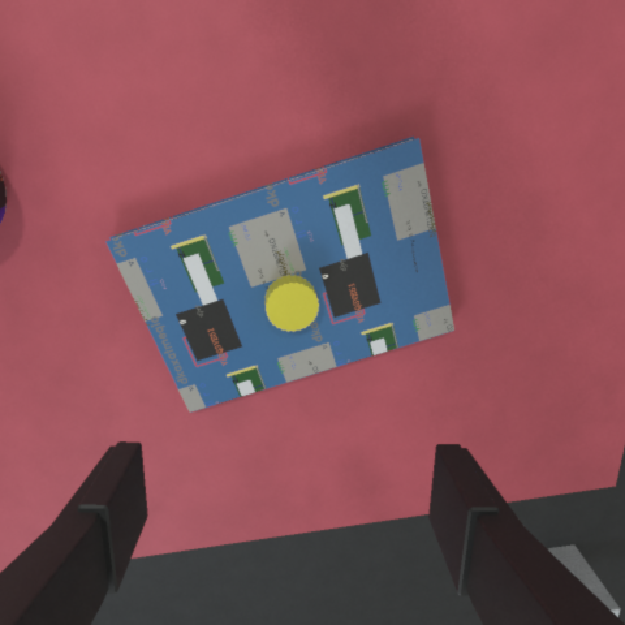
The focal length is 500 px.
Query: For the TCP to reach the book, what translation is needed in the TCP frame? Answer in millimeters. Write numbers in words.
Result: nine millimetres left, then thirty-three millimetres up, then two hundred forty-two millimetres forward
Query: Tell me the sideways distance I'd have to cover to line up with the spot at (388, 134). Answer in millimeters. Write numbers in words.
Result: sixty-eight millimetres right
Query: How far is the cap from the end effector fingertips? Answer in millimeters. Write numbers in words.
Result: two hundred thirty-four millimetres
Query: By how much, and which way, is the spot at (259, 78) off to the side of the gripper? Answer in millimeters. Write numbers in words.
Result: twenty millimetres left
